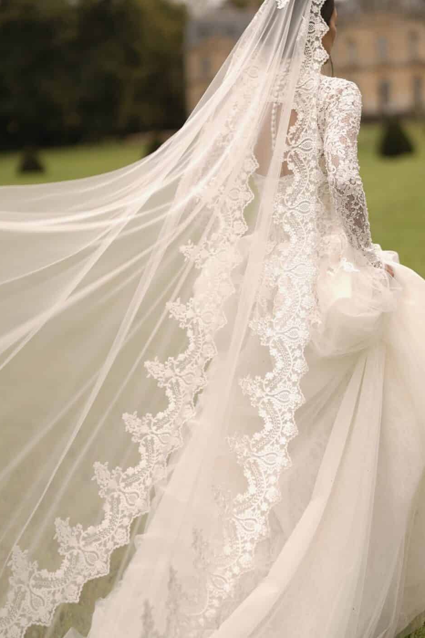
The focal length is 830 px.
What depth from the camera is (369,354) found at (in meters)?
2.96

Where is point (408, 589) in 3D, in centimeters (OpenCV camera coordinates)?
(73, 100, 307)

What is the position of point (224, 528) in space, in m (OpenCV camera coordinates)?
(0.04, 0.67, 2.72)

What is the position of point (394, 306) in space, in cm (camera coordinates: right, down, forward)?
(66, -4, 294)

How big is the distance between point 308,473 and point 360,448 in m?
0.21

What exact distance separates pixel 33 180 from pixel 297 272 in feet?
73.3

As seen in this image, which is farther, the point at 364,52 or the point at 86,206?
the point at 364,52

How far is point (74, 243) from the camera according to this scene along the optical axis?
10.3ft

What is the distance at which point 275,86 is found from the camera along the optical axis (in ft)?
9.88

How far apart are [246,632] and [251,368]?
841mm

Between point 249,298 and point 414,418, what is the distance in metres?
0.74

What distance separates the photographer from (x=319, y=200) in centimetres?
304

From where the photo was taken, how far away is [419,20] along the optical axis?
57.9 m

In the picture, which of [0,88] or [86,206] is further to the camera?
[0,88]

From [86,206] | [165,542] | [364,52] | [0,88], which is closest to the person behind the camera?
[165,542]

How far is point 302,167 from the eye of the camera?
2961 millimetres

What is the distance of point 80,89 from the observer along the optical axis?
45.9m

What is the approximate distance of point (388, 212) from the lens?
14.2 metres

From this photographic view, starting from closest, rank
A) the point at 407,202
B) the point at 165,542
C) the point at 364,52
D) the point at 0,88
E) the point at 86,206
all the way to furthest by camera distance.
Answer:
1. the point at 165,542
2. the point at 86,206
3. the point at 407,202
4. the point at 0,88
5. the point at 364,52

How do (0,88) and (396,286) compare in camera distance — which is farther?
(0,88)

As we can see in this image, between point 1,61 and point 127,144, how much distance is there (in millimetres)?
8210

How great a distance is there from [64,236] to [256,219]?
0.75 m

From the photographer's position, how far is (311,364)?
9.62 feet
